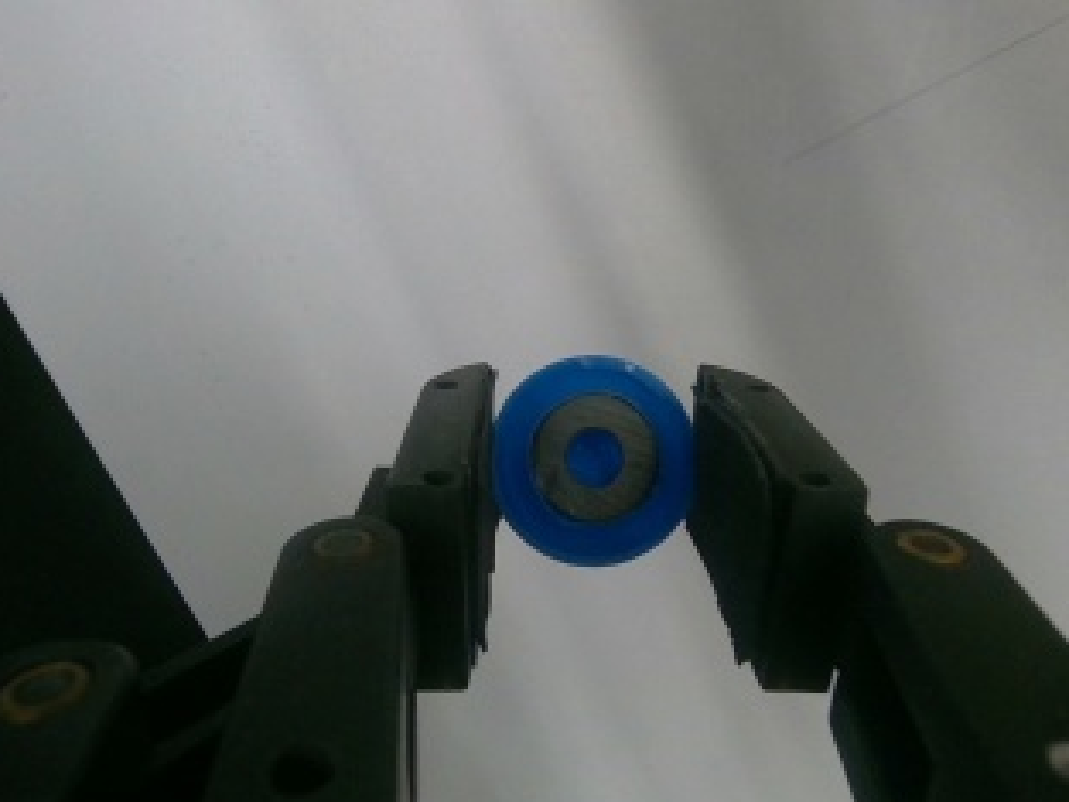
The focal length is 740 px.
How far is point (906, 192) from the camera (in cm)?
20.6
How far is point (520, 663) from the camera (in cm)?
22.2
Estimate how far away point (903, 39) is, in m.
0.200
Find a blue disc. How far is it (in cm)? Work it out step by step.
Pixel: (592, 428)
Opposite edges: (592, 356), (592, 564)
Size in the image = 564 - 356 = 208 px
Actual size ≈ 2.5 cm
Depth = focal length * actual size / size in the image = 740 * 2.5 / 208 = 8.9 cm
